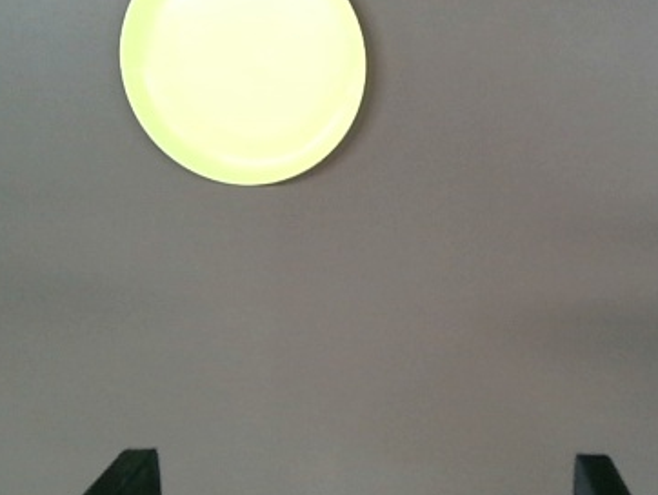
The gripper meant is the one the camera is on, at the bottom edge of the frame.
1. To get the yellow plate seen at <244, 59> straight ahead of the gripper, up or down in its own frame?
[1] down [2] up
[2] up
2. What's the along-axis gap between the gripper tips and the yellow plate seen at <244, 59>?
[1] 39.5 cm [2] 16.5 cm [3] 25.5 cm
[1] 39.5 cm
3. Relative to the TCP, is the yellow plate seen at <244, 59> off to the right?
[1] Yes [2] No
[2] No
